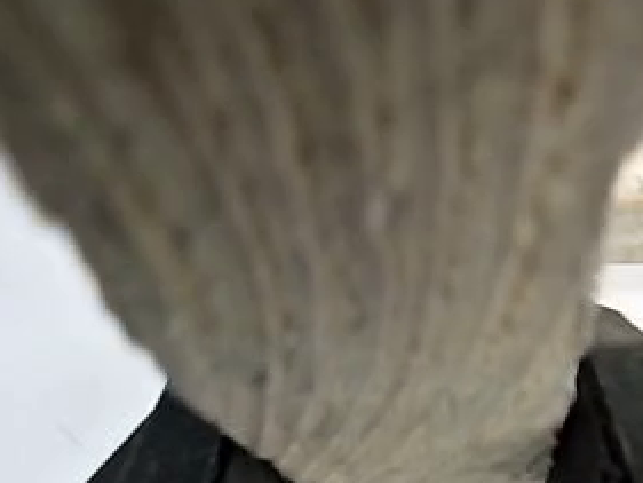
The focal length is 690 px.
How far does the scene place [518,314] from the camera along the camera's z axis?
2.14 inches

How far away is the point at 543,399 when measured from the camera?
0.204 ft

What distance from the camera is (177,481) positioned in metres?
0.062

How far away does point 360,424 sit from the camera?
6.2 cm

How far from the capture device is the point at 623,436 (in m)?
0.057

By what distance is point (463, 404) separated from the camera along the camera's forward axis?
0.061 meters

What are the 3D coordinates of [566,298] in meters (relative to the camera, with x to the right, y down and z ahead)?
(0.020, 0.005, 0.054)

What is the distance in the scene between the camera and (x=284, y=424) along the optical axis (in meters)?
0.062

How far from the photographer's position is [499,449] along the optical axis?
0.067m

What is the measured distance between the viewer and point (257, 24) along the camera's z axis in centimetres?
4.1
